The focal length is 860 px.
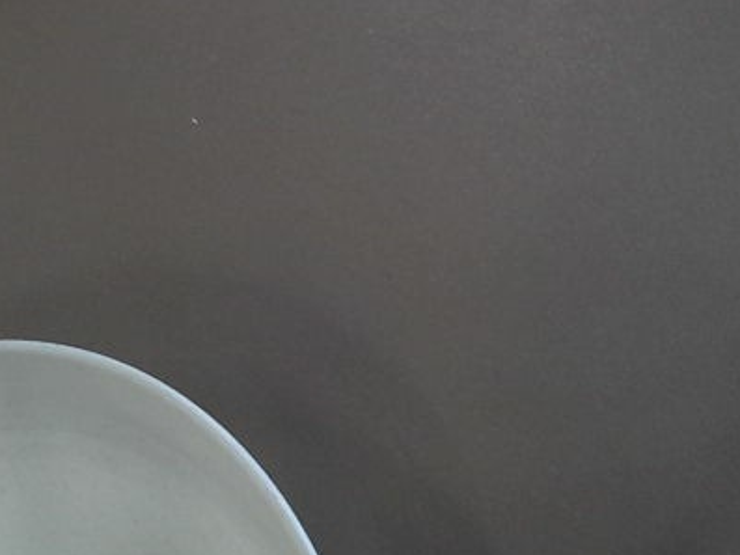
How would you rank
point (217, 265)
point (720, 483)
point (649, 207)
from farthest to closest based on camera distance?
point (217, 265)
point (649, 207)
point (720, 483)

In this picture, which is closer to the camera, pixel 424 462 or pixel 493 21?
pixel 424 462

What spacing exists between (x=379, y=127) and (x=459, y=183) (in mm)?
28

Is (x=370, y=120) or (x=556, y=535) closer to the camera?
(x=556, y=535)

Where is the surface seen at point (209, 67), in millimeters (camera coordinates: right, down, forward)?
(-47, -61, 254)

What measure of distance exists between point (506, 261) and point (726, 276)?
0.049 meters

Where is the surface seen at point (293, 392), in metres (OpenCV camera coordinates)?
(-0.020, 0.029, 0.219)

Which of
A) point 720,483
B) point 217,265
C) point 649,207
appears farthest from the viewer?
point 217,265

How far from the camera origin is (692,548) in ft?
0.621

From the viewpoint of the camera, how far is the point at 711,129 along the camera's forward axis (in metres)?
0.217

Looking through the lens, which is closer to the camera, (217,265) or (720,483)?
(720,483)

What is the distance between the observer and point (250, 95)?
0.815 feet

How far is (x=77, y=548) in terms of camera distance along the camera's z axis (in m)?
0.217

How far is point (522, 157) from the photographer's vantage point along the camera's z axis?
0.739 feet

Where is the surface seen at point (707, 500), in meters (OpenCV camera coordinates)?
(0.073, 0.048, 0.192)

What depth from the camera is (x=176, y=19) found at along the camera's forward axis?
262 mm

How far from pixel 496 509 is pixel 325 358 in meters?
0.056

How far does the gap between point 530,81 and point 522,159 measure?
2.2cm

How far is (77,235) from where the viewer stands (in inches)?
9.75

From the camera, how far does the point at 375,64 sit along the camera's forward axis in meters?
0.243

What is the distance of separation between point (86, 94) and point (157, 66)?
24mm

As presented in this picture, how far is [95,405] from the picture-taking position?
0.215m

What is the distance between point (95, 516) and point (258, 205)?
9.4cm
